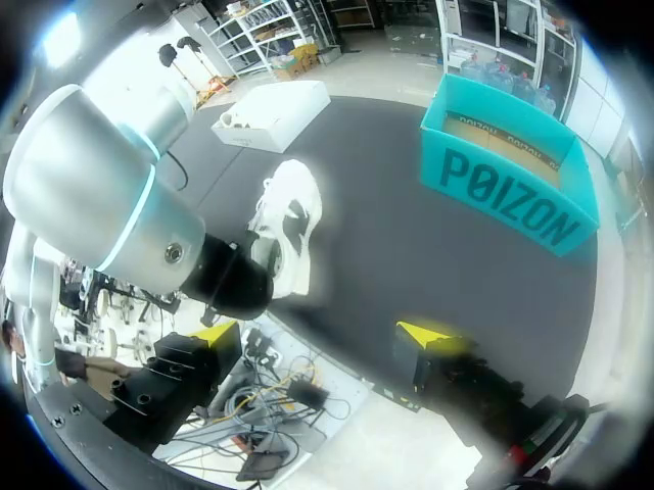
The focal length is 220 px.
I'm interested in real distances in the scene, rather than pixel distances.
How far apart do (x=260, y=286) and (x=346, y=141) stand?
0.484 meters

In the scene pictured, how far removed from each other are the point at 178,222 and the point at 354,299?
322 mm

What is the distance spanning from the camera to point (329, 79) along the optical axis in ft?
7.304

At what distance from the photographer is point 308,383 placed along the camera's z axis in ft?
3.022

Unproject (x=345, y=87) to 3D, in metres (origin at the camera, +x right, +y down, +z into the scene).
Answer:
(0.309, -1.901, 2.030)

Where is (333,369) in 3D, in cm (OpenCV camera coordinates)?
(6.7, 59.3, 93.5)

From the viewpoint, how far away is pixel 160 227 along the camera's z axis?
12.4cm

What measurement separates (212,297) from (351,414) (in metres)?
1.014

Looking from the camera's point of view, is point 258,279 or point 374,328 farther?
point 374,328

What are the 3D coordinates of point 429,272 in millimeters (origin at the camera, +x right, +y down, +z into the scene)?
(201, 45, 357)

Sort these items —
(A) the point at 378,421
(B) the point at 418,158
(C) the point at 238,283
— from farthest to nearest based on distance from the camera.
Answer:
(A) the point at 378,421, (B) the point at 418,158, (C) the point at 238,283

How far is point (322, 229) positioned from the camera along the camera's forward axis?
1.521 feet

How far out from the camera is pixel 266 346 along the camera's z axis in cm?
104.2

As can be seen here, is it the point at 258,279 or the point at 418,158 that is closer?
the point at 258,279

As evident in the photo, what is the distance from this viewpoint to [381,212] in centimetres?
43.2

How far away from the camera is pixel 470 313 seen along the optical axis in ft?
0.993

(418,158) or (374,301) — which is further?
(418,158)

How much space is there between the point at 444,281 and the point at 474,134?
417mm

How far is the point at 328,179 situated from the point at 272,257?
26.4 centimetres

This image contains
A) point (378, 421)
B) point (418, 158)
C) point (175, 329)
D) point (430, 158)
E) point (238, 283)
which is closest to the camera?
point (238, 283)

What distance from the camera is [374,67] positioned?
6.806 feet

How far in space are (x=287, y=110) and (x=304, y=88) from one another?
15.7 centimetres

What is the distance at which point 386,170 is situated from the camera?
46.5 cm
